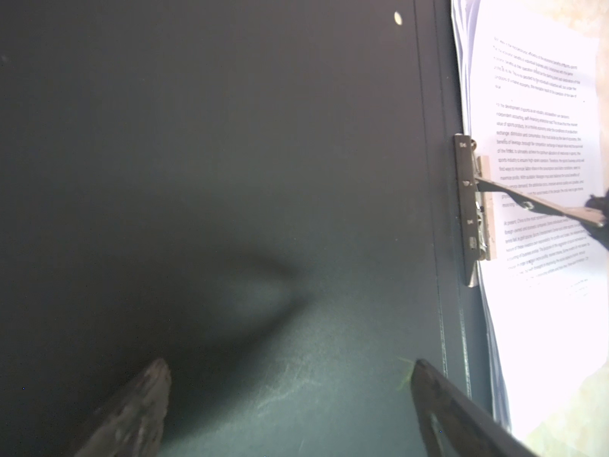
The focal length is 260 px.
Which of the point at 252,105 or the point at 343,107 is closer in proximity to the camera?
the point at 252,105

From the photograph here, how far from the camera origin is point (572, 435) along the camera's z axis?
0.262m

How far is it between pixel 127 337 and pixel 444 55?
238mm

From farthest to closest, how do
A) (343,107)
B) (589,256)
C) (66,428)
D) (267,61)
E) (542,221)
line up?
(589,256)
(542,221)
(343,107)
(267,61)
(66,428)

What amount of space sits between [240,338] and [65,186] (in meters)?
0.084

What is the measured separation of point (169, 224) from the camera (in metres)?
0.098

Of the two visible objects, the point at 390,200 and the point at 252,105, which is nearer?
the point at 252,105

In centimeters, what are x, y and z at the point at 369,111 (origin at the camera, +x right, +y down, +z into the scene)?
(3.6, -6.3, 14.8)

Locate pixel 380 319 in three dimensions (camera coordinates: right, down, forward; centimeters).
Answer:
(4.2, 4.8, 14.8)

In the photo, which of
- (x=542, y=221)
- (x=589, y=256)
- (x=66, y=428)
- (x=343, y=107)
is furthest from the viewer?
(x=589, y=256)

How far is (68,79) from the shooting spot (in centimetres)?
8.4

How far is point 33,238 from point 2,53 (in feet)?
0.184

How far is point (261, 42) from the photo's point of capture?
0.386 ft

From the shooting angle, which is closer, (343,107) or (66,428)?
(66,428)

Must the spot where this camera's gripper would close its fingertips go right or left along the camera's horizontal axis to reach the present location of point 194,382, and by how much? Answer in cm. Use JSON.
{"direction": "left", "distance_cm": 3.8}

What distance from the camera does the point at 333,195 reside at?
0.444ft

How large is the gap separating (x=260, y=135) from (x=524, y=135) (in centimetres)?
24.1

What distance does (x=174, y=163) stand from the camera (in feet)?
0.325

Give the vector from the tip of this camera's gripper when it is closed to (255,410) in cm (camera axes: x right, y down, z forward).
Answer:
(-1.6, 2.5, 1.9)

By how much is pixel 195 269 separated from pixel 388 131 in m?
0.128

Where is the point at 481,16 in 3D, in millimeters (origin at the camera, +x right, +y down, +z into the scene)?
(135, -152, 203)

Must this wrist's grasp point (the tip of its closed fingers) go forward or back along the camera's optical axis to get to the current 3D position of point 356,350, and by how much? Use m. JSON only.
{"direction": "forward", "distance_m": 0.046}

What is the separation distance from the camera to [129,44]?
0.092 m

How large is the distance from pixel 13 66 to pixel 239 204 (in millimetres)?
84

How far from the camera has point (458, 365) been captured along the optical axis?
0.181 m

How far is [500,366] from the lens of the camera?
19.9cm

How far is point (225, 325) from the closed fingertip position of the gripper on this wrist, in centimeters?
3.3
